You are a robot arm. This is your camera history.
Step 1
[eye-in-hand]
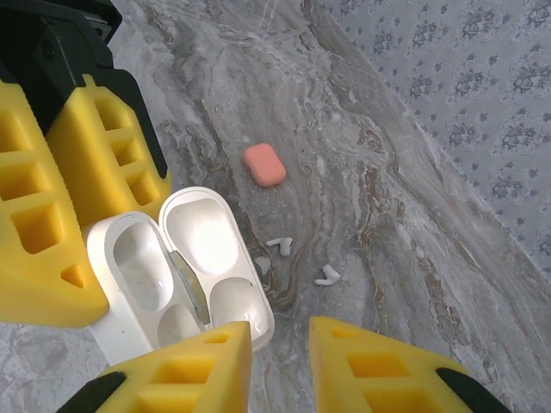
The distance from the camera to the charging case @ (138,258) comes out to 9.5 centimetres.
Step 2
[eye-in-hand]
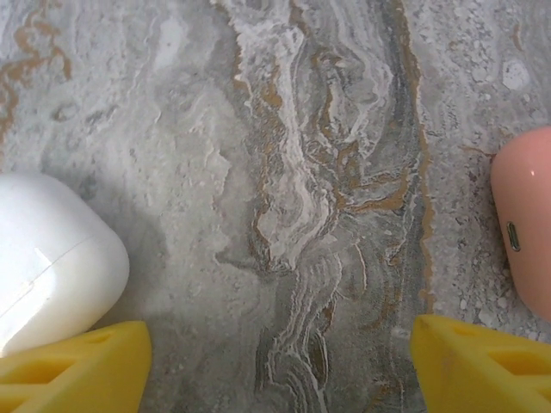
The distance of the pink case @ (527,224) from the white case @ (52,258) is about 12.4 centimetres.
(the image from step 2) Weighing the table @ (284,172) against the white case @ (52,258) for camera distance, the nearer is the white case.
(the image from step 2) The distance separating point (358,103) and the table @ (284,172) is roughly 3.3 centimetres.
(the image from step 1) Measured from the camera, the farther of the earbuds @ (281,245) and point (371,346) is the earbuds @ (281,245).
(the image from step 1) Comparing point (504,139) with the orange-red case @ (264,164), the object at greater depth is point (504,139).
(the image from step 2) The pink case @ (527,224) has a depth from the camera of 9.5 centimetres.
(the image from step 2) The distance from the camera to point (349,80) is 10.9 centimetres.
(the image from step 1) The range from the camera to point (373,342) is 7.4 centimetres.
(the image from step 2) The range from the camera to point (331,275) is 10.3 centimetres.
